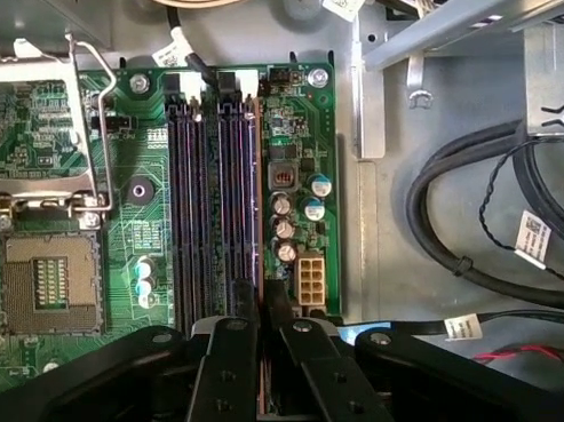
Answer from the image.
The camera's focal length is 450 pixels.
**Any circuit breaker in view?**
No

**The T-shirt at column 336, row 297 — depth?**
I don't see any T-shirt in this image.

**Locate the processor socket with one point.**
column 48, row 279

**At which pixel can you see the green motherboard, and how far away, in cm?**
column 136, row 253, 18.5 cm

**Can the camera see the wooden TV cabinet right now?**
No

